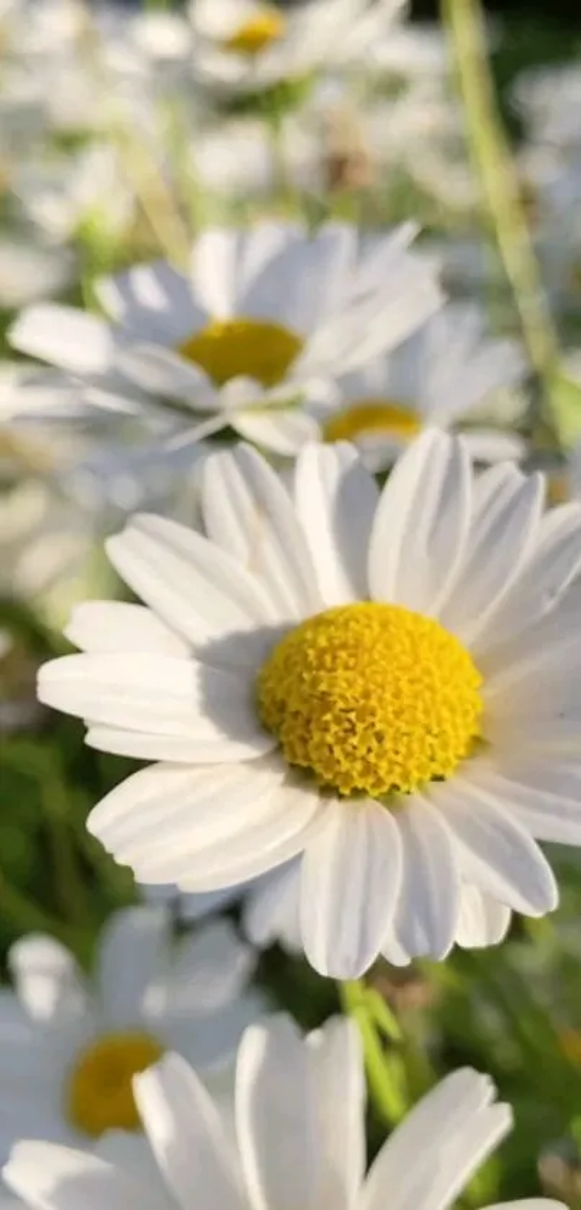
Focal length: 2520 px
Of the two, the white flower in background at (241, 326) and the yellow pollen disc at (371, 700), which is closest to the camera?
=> the yellow pollen disc
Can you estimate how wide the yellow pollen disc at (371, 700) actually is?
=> 1.7 cm
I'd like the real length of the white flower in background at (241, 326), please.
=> 3.9 cm
